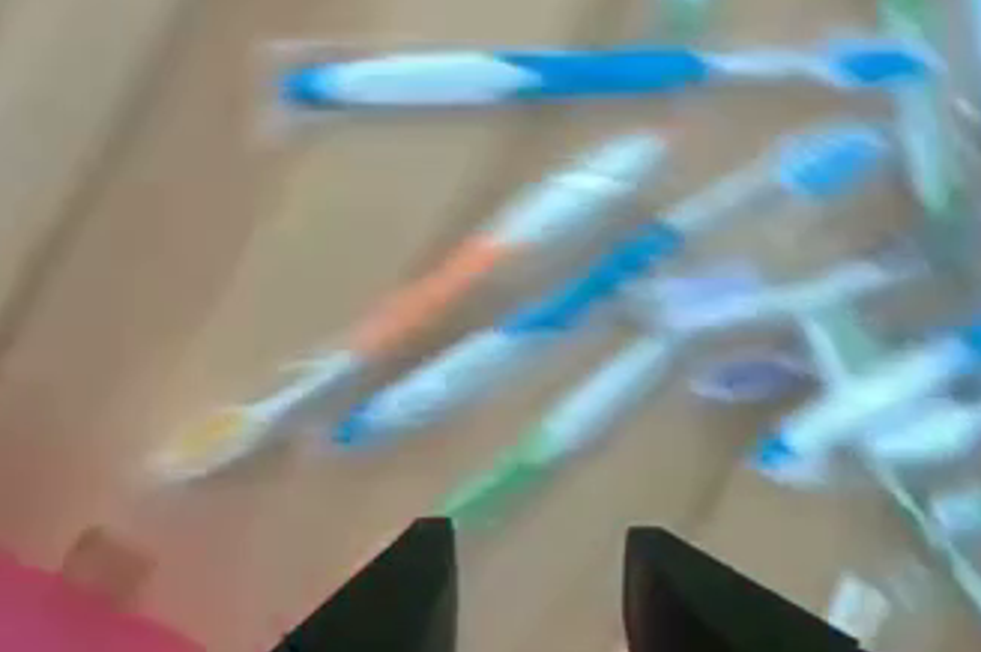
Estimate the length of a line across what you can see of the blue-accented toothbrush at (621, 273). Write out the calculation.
Physical size: about 18.6 cm
Edges: (333, 432), (879, 132)
Size in pixels = sqrt((879 - 333)^2 + (432 - 132)^2) = 623 px
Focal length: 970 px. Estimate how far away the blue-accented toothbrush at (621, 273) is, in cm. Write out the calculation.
Depth = focal length * physical size / size in pixels = 970 * 18.6 / 623 = 29.0 cm
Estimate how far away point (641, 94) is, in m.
0.282
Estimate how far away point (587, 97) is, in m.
0.281
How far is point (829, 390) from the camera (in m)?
0.291
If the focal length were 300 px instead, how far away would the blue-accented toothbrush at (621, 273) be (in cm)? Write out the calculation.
Depth = focal length * physical size / size in pixels = 300 * 18.6 / 623 = 9.0 cm
